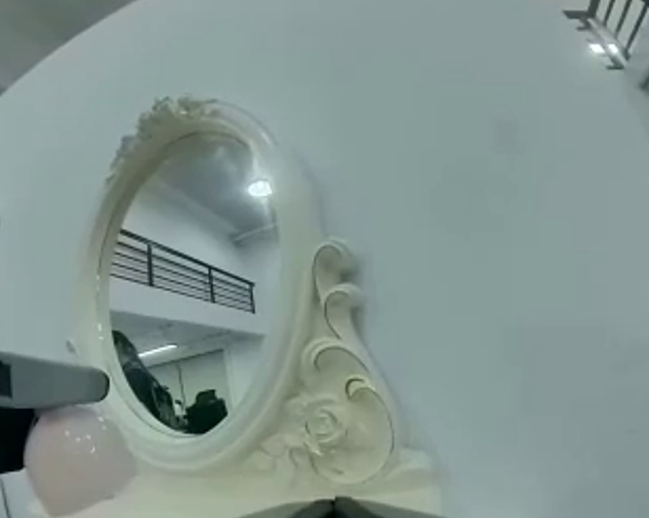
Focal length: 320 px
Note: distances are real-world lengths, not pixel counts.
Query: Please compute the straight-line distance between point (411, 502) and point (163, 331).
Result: 50.2 centimetres
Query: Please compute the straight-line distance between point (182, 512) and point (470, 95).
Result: 76.6 centimetres
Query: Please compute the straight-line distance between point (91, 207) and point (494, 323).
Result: 79.3 centimetres
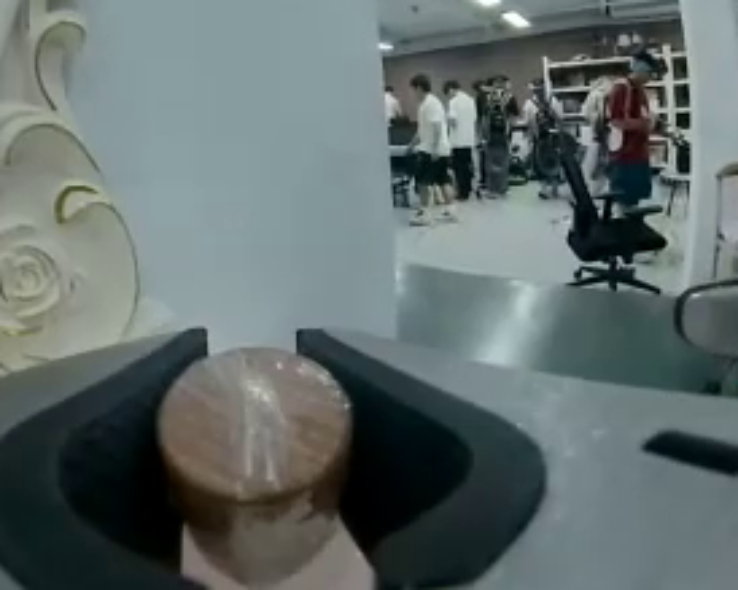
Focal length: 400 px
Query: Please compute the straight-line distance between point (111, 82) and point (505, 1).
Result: 521.0 centimetres
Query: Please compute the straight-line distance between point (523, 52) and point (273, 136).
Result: 552.0 centimetres
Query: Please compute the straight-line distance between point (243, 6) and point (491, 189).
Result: 498.9 centimetres
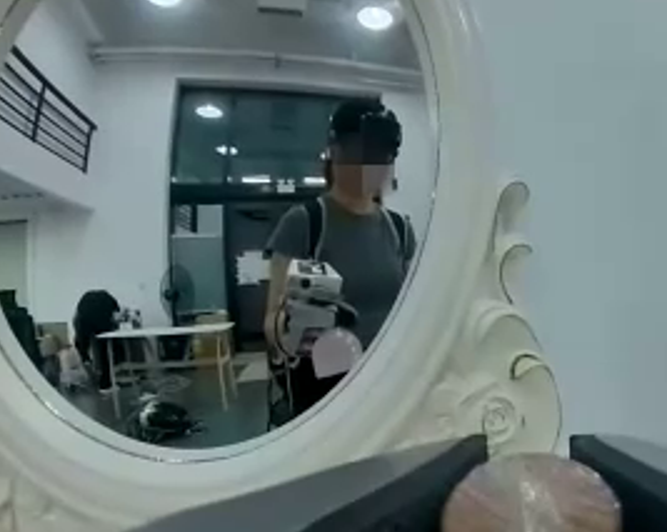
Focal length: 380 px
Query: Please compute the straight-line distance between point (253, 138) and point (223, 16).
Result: 14.1 centimetres
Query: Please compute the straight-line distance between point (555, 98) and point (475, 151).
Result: 17.3 centimetres
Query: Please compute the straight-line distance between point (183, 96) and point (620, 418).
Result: 60.6 centimetres
